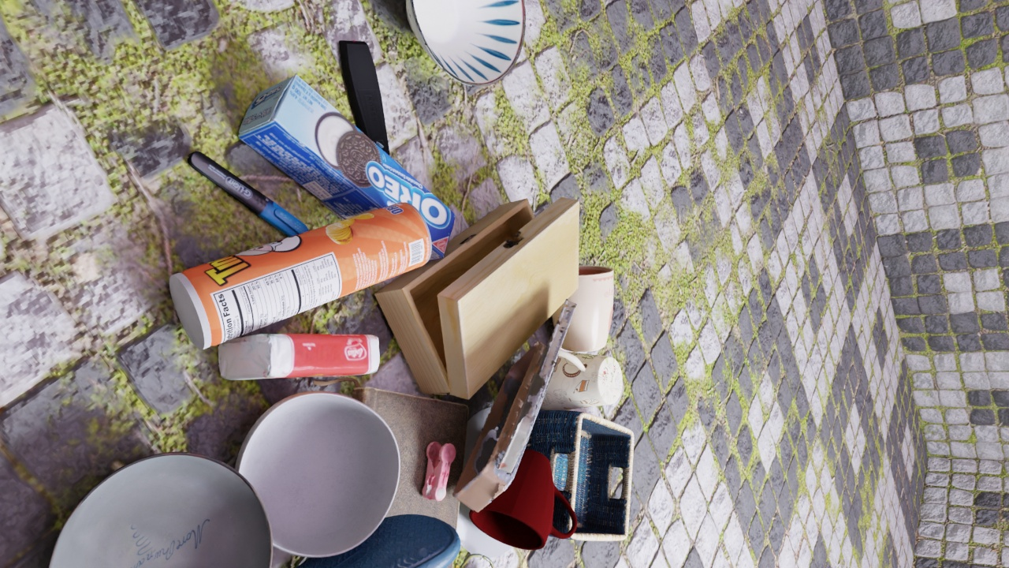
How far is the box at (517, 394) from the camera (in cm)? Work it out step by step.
Endpoints: (565, 301), (473, 510)
Real size ≈ 24.2 cm
Apparent size = √((565 - 473)² + (510 - 301)²) = 228 px
Focal length ≈ 720 px
Distance = focal length · real size / apparent size = 720 · 24.2 / 228 = 76.4 cm
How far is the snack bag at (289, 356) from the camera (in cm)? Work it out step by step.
Endpoints: (218, 356), (379, 356)
Real size ≈ 13.8 cm
Apparent size = 379 - 218 = 161 px
Distance = focal length · real size / apparent size = 720 · 13.8 / 161 = 61.7 cm
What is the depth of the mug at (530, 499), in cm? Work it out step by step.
Endpoints: (548, 458), (481, 531)
Real size ≈ 10.8 cm
Apparent size = √((548 - 481)² + (531 - 458)²) = 99 px
Distance = focal length · real size / apparent size = 720 · 10.8 / 99 = 78.5 cm
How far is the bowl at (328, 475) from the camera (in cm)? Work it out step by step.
Endpoints: (318, 392), (318, 557)
Real size ≈ 14.0 cm
Apparent size = 557 - 392 = 165 px
Distance = focal length · real size / apparent size = 720 · 14.0 / 165 = 61.1 cm
